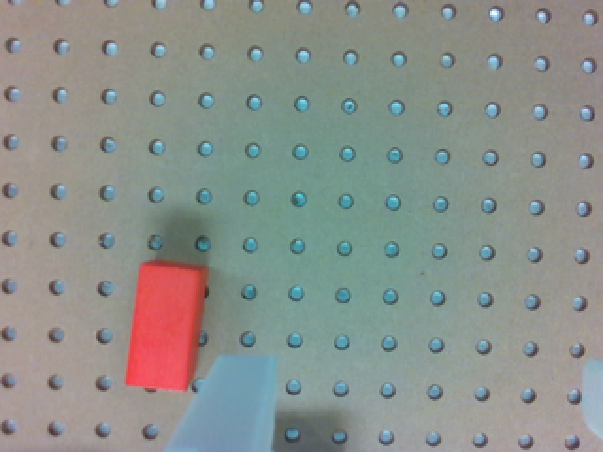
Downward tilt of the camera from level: 88 deg
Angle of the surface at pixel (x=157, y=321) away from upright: 88 deg
